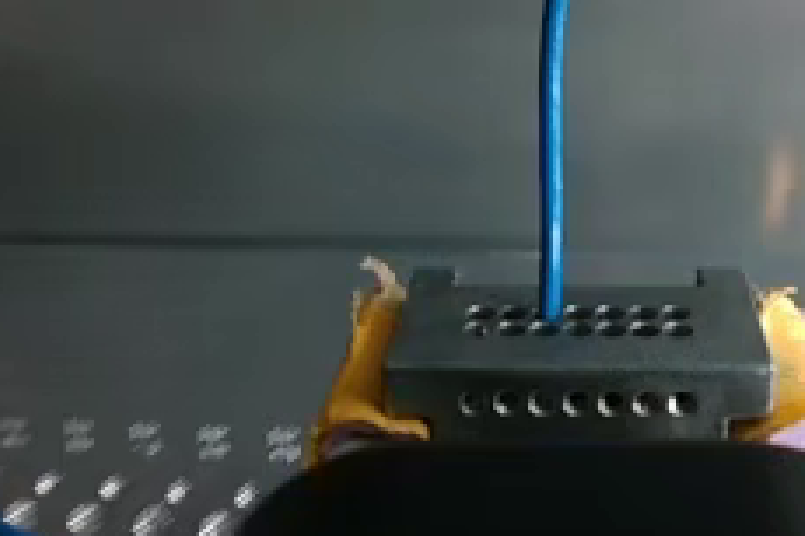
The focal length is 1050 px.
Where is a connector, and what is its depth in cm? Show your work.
Position in the image: (582, 380)
Opposite edges: (390, 355), (768, 355)
Apparent size = 768 - 390 = 378 px
Real size ~ 4.0 cm
Distance from the camera = focal length * real size / apparent size = 1050 * 4.0 / 378 = 11.1 cm
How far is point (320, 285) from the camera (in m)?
0.273
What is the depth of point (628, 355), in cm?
11.0
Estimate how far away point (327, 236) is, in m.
0.271
